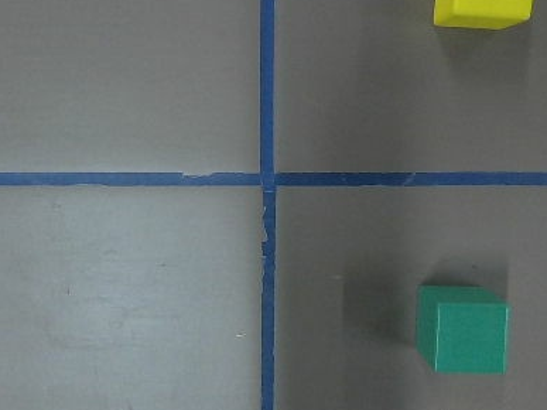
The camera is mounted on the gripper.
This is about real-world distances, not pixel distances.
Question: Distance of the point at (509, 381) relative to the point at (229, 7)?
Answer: Around 35 centimetres.

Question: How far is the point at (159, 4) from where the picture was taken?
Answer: About 47 centimetres from the camera.

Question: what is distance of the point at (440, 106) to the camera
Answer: I'd say 48 centimetres.

